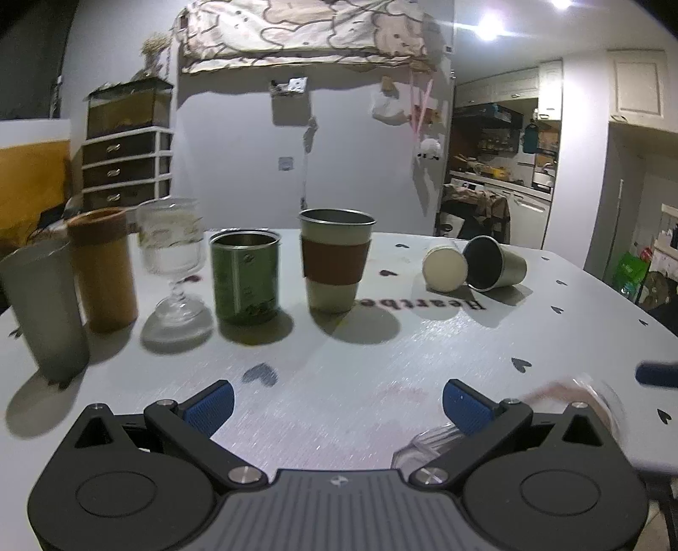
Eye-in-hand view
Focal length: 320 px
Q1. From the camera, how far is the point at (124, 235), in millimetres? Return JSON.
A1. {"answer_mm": 261}

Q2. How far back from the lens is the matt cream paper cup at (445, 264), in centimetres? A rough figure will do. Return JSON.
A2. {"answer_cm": 42}

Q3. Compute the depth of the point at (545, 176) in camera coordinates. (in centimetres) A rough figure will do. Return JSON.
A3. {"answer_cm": 180}

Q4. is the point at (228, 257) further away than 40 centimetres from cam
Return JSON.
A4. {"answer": false}

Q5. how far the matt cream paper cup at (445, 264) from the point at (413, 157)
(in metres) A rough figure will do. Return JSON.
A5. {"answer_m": 0.97}

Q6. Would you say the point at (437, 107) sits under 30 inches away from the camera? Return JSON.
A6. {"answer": false}

